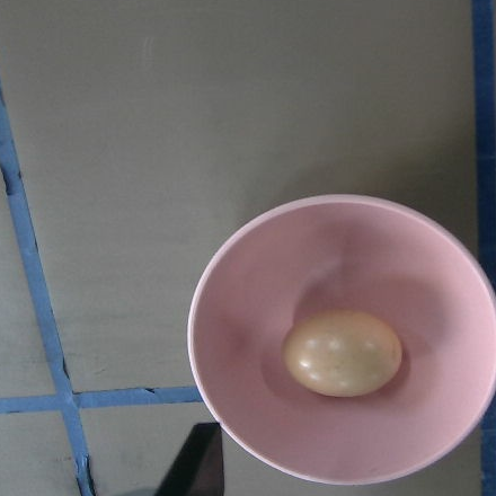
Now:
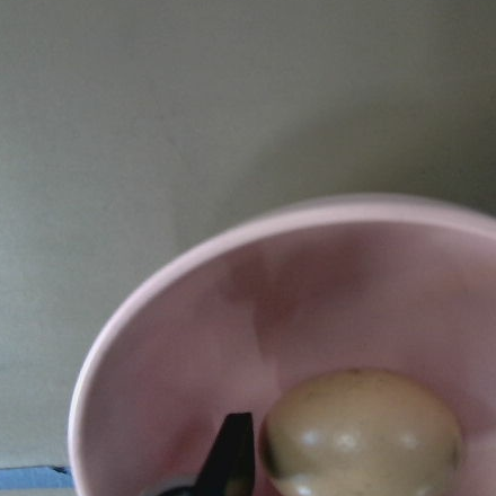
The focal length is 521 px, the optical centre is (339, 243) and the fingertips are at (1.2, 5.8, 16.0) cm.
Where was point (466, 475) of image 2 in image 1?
[410, 381]
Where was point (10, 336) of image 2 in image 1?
[131, 295]
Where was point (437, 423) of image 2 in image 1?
[387, 337]
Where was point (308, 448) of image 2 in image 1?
[310, 348]
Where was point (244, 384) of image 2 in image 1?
[273, 320]
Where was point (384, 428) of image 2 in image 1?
[355, 338]
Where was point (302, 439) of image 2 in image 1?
[307, 343]
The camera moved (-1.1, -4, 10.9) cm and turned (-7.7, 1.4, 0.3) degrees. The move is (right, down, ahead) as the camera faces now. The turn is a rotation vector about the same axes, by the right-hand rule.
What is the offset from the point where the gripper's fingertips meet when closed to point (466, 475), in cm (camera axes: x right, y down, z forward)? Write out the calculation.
Match in image 1: (410, 381)
Lens distortion: small
With the camera's turn undone = (410, 381) rotated by (7.7, -1.4, -0.3) degrees = (396, 308)
Disparity in y = 308 - 475 = -167 px
Pixels from centre = 308 - 243 = 65 px
Depth = (focal length * move down - pixels from centre * move ahead) / disparity = (521 * (-4) - 65 * 10.9) / (-167) = (-2084 - 708.5) / (-167) = -2792.5 / (-167) = 16.7 cm
Right of the camera = (x - centre x) * depth / focal length = (466 - 339) * 16.7 / 521 = 4.1 cm
Down from the camera = (y - centre y) * depth / focal length = (475 - 243) * 16.7 / 521 = 7.4 cm
From the fingertips = (right, down, depth) - fingertips = (4.1, 7.4, 16.7) - (1.2, 5.8, 16.0) = (2.9, 1.6, 0.7) cm
Between the fingers? maybe
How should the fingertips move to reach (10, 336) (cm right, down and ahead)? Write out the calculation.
Match in image 1: (131, 295)
Lens distortion: small
With the camera's turn undone = (131, 295) rotated by (7.7, -1.4, -0.3) degrees = (117, 226)
Disparity in y = 226 - 336 = -110 px
Pixels from centre = 226 - 243 = -17 px
Depth = (focal length * move down - pixels from centre * move ahead) / disparity = (521 * (-4) - (-17) * 10.9) / (-110) = (-2084 - (-185.3)) / (-110) = -1898.7 / (-110) = 17.3 cm
Right of the camera = (x - centre x) * depth / focal length = (10 - 339) * 17.3 / 521 = -10.9 cm
Down from the camera = (y - centre y) * depth / focal length = (336 - 243) * 17.3 / 521 = 3.1 cm
From the fingertips = (right, down, depth) - fingertips = (-10.9, 3.1, 17.3) - (1.2, 5.8, 16.0) = (-12.1, -2.7, 1.3) cm
Between the fingers? no
